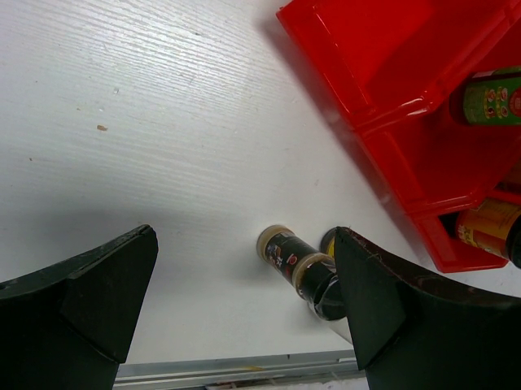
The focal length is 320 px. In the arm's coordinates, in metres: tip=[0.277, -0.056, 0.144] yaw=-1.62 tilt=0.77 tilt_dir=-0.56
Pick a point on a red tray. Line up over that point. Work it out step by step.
Red tray: pixel (391, 60)
Spot straight below the gripper: (180, 183)
Offset right in the picture ≈ 0.211 m
Offset up in the picture ≈ 0.111 m
Picture right, in the arm's axes = (cos(yaw), sin(yaw)) = (cos(-1.62), sin(-1.62)) = (-0.049, -0.999)
Picture up, in the arm's axes = (-sin(yaw), cos(yaw)) = (0.999, -0.049)
Move = offset right * picture right + offset up * picture up = 0.211 * (-0.049, -0.999) + 0.111 * (0.999, -0.049) = (0.101, -0.216) m
Goal = tip + move = (0.277, -0.056) + (0.101, -0.216) = (0.378, -0.272) m
Distance to move = sqrt(0.101^2 + (-0.216)^2) = 0.238 m
Lined up already (within 0.02 m)? 0.238 >= 0.02, so no
